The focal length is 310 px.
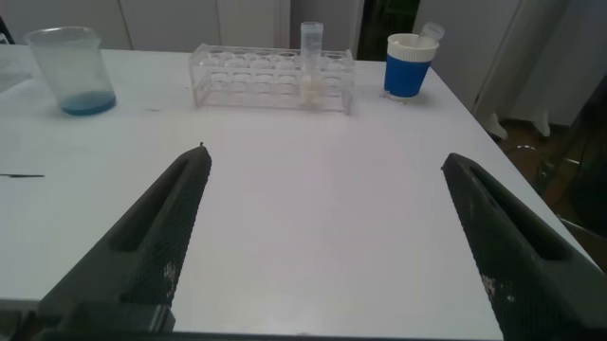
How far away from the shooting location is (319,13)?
46.99 inches

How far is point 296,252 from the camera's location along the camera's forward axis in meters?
0.270

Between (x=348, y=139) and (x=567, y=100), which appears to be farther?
(x=567, y=100)

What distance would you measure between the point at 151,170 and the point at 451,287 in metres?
0.325

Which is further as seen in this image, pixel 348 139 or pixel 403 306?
pixel 348 139

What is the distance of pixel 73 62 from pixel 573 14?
78.99 inches

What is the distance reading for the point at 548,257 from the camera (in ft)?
0.251

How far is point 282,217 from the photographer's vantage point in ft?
0.991

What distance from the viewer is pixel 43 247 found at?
26.5 centimetres

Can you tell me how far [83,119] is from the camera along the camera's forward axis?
43.2 cm

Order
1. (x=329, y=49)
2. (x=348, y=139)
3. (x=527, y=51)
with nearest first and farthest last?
1. (x=348, y=139)
2. (x=329, y=49)
3. (x=527, y=51)

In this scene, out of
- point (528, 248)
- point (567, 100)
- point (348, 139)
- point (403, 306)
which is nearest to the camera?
point (528, 248)

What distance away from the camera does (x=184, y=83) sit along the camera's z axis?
537mm

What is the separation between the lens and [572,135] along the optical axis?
3.062ft

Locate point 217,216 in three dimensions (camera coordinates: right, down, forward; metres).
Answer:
(-0.081, 0.042, 0.300)

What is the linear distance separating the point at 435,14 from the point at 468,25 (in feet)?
0.490

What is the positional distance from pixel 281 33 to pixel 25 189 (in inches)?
36.21

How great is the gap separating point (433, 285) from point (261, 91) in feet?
1.185

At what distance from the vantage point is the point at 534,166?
4.943 feet

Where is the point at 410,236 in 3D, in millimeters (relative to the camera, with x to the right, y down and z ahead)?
(102, 59, 288)

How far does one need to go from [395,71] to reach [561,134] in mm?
1831

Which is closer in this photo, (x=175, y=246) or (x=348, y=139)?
(x=175, y=246)

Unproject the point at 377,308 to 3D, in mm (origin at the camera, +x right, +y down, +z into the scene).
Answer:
(58, 103, 234)
